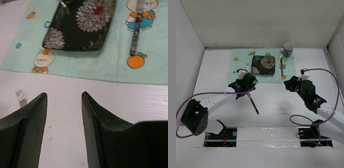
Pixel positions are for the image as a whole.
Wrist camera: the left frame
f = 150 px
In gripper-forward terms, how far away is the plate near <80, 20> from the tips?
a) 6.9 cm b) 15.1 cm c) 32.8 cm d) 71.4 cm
c) 32.8 cm
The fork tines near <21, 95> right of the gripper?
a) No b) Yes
a) No
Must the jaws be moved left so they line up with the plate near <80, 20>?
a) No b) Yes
a) No
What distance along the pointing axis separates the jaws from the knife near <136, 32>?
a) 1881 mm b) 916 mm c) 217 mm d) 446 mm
c) 217 mm
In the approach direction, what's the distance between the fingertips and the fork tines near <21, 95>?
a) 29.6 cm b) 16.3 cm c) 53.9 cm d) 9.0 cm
b) 16.3 cm
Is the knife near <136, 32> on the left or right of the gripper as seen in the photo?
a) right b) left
a) right
